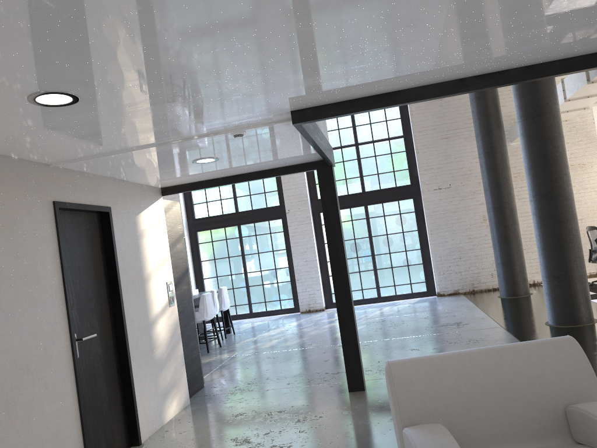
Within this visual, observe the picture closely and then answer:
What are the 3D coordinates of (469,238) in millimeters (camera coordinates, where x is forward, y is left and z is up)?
(11006, -3643, -134)

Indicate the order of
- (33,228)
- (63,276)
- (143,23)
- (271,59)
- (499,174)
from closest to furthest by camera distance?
(143,23)
(271,59)
(33,228)
(63,276)
(499,174)

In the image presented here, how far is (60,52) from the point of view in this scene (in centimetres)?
193

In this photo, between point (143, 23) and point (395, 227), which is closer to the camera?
point (143, 23)

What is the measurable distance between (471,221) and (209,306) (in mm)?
5912

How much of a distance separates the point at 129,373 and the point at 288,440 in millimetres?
1444

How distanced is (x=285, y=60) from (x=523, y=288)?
27.8 feet

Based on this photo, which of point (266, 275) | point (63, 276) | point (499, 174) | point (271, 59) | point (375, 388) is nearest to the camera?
point (271, 59)

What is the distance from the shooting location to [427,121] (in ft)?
36.7

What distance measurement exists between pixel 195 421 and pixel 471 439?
3.01 m

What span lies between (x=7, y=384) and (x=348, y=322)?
2.94 metres

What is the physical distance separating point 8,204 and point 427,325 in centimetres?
626

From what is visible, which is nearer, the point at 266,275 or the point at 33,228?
the point at 33,228

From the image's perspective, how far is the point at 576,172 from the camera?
1064cm

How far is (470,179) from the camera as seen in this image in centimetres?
1101

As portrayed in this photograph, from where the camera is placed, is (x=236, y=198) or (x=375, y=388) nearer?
(x=375, y=388)

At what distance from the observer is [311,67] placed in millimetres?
2484

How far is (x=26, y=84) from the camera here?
2.19 m

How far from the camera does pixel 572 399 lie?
2474 mm

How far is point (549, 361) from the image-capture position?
102 inches

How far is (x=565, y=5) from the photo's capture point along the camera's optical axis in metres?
2.17

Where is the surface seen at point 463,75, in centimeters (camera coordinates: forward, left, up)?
(297, -95, 90)

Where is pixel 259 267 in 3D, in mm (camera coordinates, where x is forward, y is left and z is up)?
(12147, 925, -833)
